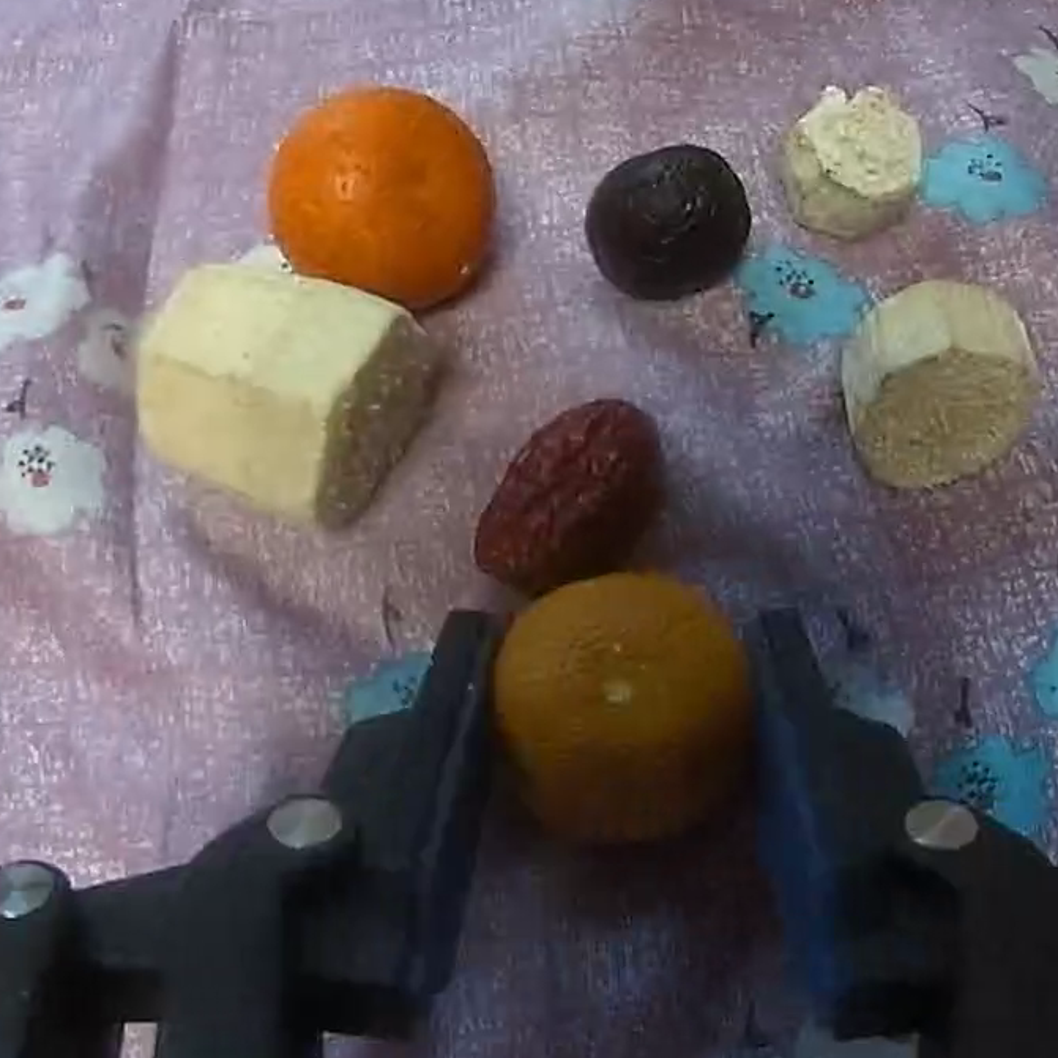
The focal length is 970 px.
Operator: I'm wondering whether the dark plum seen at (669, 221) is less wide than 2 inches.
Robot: yes
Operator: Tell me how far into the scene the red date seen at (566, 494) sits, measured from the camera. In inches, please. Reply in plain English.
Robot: The depth of the red date seen at (566, 494) is 4.9 inches.
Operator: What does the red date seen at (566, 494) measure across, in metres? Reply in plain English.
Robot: To grasp the red date seen at (566, 494), the gripper must open about 0.021 metres.
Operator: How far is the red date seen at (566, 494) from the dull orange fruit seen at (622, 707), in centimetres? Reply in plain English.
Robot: The distance separating the red date seen at (566, 494) and the dull orange fruit seen at (622, 707) is roughly 3.3 centimetres.
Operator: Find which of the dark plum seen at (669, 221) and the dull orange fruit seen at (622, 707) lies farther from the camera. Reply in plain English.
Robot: Between the dark plum seen at (669, 221) and the dull orange fruit seen at (622, 707), the greater distance from the camera belongs to the dark plum.
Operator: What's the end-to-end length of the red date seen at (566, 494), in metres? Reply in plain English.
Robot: Measured end to end, the red date seen at (566, 494) is approximately 0.030 metres.
